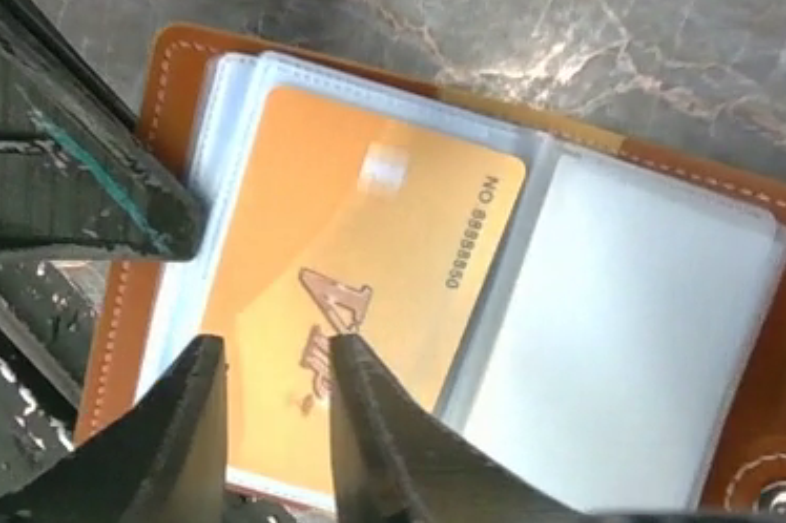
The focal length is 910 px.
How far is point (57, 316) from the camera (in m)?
0.269
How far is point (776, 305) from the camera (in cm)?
16.3
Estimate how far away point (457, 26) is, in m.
0.203
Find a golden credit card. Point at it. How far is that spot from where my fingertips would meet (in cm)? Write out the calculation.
Where the fingertips would meet: pixel (278, 353), depth ≈ 14.9 cm
Golden credit card: pixel (373, 204), depth ≈ 18.3 cm
Ahead = object depth - fingertip depth = 18.3 - 14.9 = 3.4 cm
Right of the fingertips ≈ 1.9 cm
Down from the fingertips ≈ -2.6 cm
Total distance = √(ahead² + right² + down²) = √(3.4² + 1.9² + (-2.6)²) = 4.7 cm
